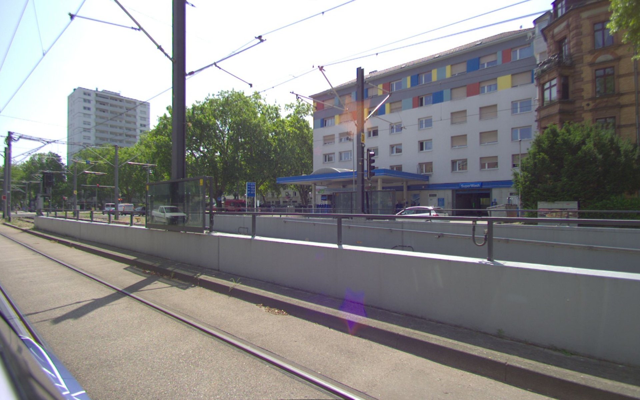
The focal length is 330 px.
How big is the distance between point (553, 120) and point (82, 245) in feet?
101

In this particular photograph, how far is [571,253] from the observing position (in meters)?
9.20

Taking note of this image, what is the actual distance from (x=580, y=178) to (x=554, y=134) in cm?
332

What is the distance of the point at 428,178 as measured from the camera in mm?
41448

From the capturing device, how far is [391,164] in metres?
45.1

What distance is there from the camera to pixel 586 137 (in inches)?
849

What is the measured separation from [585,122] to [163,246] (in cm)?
2941

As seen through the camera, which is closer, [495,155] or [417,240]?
[417,240]

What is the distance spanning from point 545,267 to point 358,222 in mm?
6559

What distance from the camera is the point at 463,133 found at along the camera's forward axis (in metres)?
38.9

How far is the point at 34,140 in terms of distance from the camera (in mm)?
29663

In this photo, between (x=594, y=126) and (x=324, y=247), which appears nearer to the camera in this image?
(x=324, y=247)

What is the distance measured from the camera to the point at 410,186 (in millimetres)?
43082

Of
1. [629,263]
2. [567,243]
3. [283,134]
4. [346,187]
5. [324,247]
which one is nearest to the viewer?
[629,263]

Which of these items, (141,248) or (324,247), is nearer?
(141,248)

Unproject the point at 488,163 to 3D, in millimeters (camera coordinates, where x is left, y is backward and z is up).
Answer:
(-19472, -37317, 3823)

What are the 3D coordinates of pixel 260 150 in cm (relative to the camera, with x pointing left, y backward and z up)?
(931, -5730, 811)

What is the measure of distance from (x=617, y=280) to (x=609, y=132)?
1588 cm

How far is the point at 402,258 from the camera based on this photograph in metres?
12.3

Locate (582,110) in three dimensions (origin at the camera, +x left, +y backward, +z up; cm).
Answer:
(-1975, -2460, 635)

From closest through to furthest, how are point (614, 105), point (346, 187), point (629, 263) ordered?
1. point (629, 263)
2. point (614, 105)
3. point (346, 187)

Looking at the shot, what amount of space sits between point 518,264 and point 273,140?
53002mm

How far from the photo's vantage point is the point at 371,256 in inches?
496
